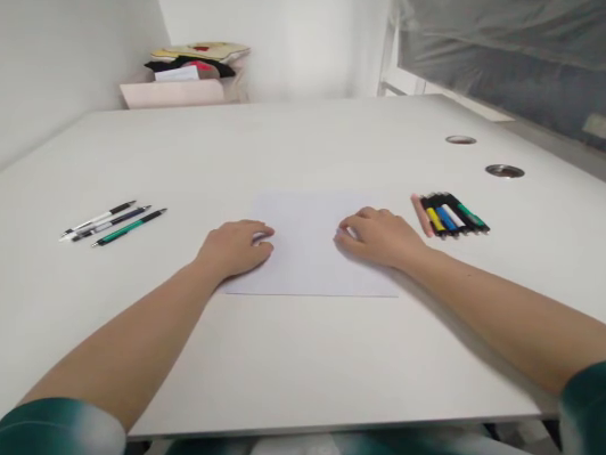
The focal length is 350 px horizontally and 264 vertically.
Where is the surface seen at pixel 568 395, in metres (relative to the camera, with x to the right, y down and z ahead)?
(0.206, 0.173, 0.291)

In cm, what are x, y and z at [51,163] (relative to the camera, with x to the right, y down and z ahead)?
(-58.0, -19.7, 78.3)

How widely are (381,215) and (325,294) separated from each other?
0.170 m

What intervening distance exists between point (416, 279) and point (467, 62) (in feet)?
3.982

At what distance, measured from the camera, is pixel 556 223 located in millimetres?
542

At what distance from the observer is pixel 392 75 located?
1.863 m

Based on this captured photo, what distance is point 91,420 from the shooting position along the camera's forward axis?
248mm

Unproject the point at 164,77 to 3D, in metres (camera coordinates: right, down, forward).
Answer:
(-0.672, -0.962, 1.660)

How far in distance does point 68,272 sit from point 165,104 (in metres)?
1.306

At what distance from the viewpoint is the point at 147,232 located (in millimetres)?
554

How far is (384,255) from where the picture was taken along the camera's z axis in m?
0.441

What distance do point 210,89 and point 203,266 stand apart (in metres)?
1.364

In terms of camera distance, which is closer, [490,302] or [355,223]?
[490,302]

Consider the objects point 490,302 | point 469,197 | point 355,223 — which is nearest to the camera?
point 490,302

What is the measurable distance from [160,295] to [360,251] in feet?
0.822

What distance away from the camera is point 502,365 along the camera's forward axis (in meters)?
0.335

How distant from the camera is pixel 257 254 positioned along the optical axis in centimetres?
46.5

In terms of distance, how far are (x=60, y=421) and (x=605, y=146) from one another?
1073mm

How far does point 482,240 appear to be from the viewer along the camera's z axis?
0.519 meters

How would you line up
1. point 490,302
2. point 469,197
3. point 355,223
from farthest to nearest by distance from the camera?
point 469,197 > point 355,223 > point 490,302

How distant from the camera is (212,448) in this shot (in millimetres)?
345
